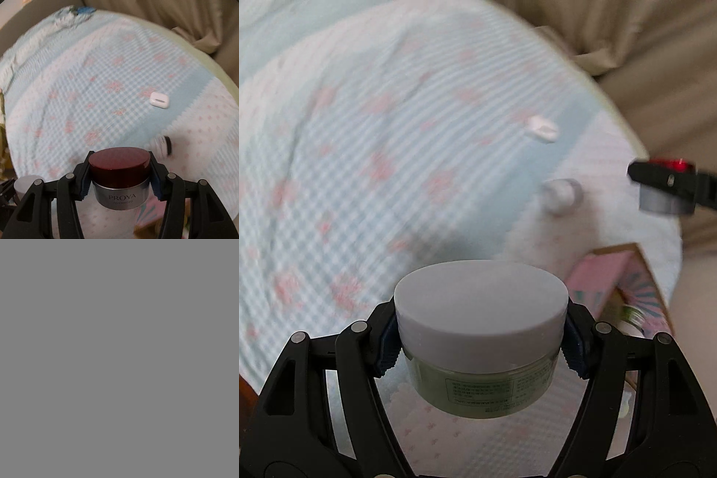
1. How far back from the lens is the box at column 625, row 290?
Around 0.398 meters
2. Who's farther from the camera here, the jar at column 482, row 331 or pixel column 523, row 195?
Pixel column 523, row 195
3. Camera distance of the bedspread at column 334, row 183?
Around 0.255 meters
